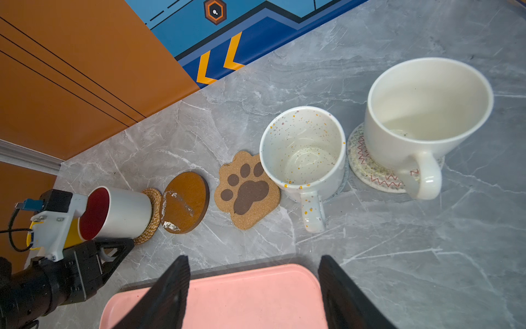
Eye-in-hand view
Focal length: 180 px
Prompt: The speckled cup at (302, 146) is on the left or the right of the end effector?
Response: Right.

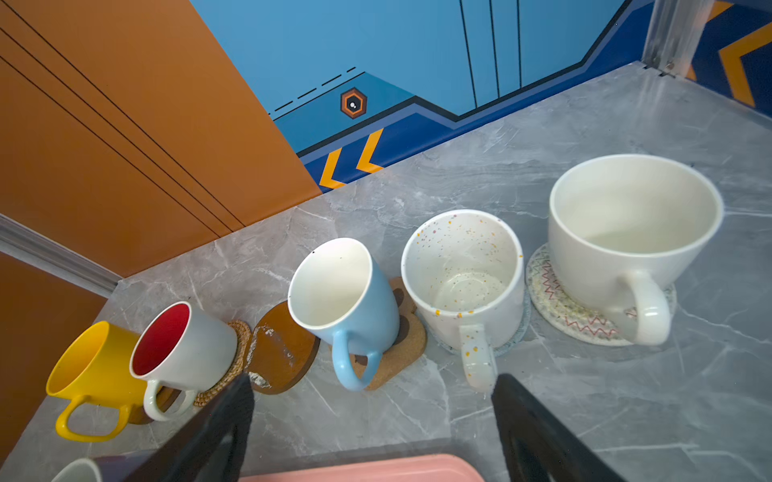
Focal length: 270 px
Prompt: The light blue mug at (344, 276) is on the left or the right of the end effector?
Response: Left.

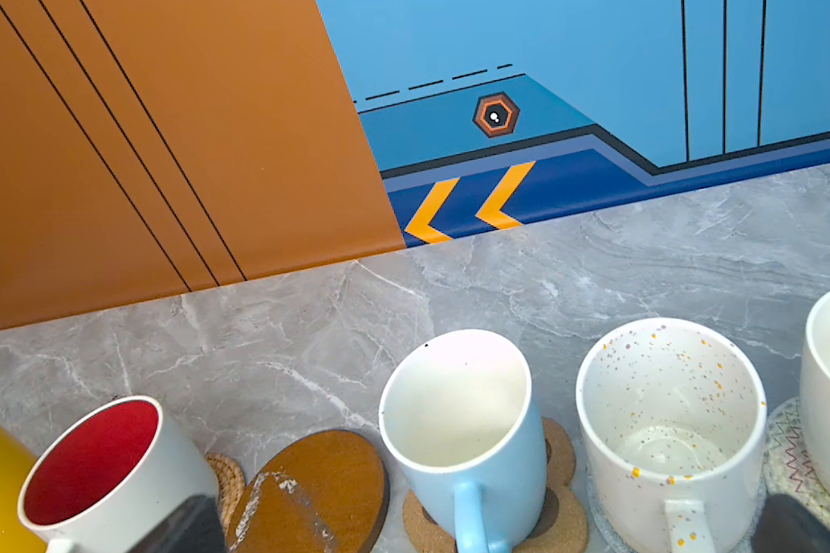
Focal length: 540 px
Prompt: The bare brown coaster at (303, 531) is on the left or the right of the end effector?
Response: Left.

